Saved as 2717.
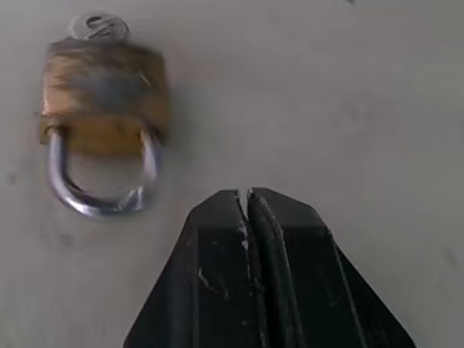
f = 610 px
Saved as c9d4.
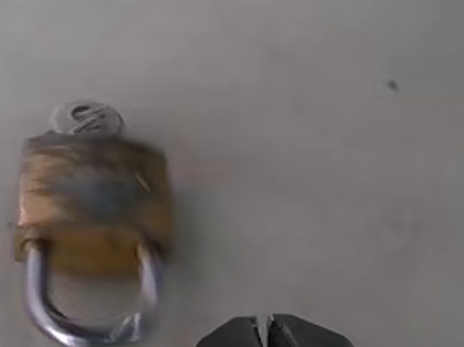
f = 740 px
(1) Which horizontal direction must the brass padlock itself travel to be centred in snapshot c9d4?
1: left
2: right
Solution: 2
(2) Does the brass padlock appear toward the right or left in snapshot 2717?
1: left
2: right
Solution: 1
